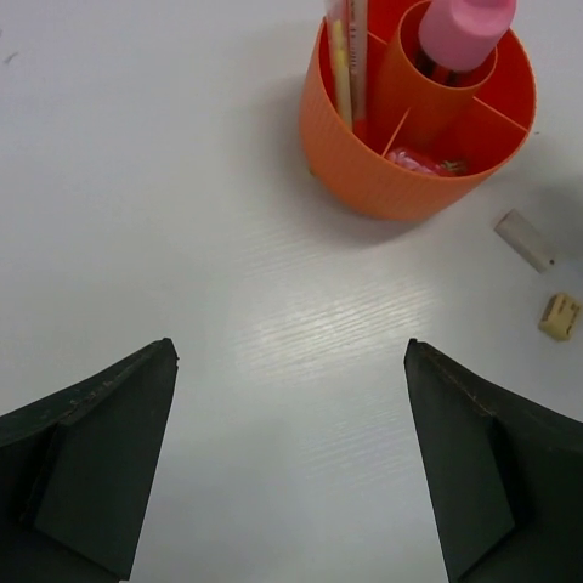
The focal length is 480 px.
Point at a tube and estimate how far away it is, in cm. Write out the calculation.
Pixel: (464, 24)
Endpoints: (418, 37), (502, 37)
Size in pixels = 502 - 418 = 84 px
Actual size: about 4.4 cm
Distance = focal length * actual size / size in pixels = 480 * 4.4 / 84 = 25.1 cm
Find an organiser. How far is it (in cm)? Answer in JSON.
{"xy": [367, 170], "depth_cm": 29.3}
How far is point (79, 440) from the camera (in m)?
0.088
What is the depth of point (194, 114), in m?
0.362
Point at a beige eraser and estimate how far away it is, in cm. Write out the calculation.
Pixel: (524, 239)
Endpoints: (503, 217), (552, 266)
Size in pixels = sqrt((552 - 503)^2 + (266 - 217)^2) = 69 px
Actual size: about 5.6 cm
Distance = focal length * actual size / size in pixels = 480 * 5.6 / 69 = 39.0 cm
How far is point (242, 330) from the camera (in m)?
0.330
